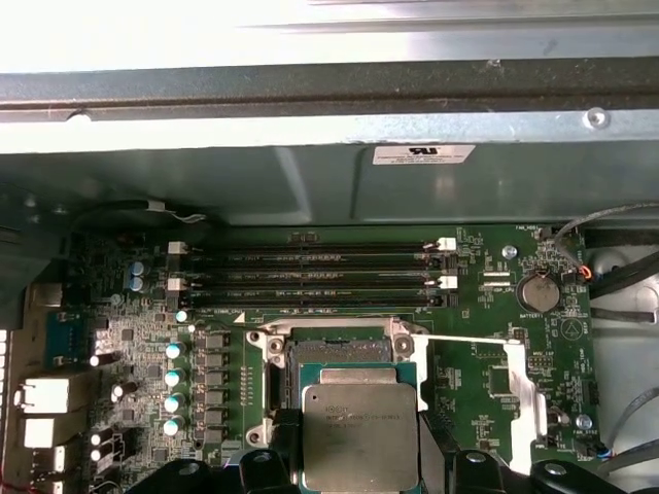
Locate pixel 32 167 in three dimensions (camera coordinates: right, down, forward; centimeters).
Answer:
(-10.6, -3.0, 14.3)

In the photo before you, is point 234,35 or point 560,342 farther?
point 234,35

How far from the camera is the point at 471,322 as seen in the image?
0.23 m

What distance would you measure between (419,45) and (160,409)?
0.906 ft

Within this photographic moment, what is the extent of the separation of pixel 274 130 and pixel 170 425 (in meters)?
0.19

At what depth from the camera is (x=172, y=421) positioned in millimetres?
221

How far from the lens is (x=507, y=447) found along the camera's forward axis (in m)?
0.22

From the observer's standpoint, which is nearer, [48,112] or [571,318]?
[48,112]

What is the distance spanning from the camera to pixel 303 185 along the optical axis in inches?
6.41

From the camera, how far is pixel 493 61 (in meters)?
0.09

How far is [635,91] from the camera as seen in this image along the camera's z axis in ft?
0.29

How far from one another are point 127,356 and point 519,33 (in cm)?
31.8

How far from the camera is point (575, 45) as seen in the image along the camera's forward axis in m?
0.26

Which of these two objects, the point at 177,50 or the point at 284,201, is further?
the point at 177,50

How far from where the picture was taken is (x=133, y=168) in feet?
0.49

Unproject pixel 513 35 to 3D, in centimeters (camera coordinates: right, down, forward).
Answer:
(12.0, -14.2, 26.4)

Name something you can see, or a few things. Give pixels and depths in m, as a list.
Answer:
- cover [522, 384]: 0.178 m
- cpu [360, 437]: 0.144 m

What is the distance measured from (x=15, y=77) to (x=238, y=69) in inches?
2.05
